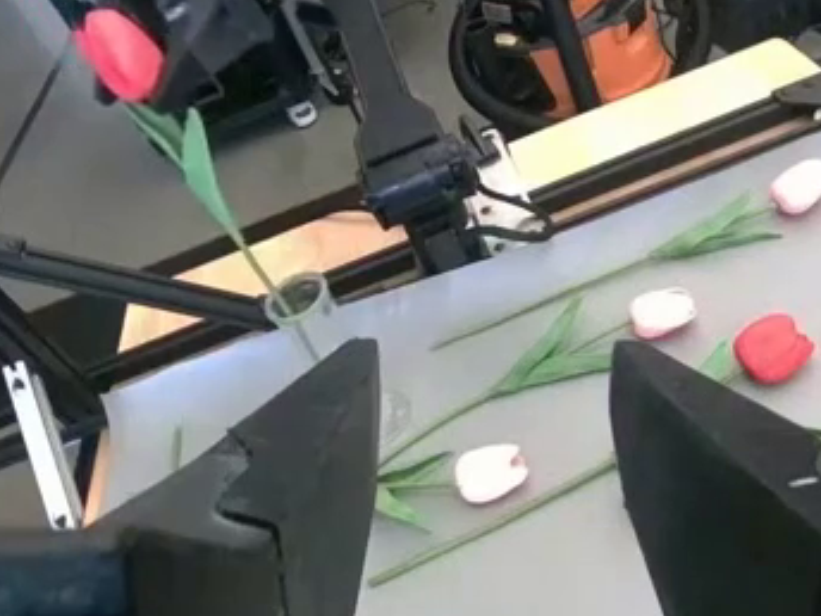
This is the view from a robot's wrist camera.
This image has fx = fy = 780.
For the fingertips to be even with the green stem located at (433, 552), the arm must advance 0.300 m.
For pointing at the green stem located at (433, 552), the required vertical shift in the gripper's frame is down.
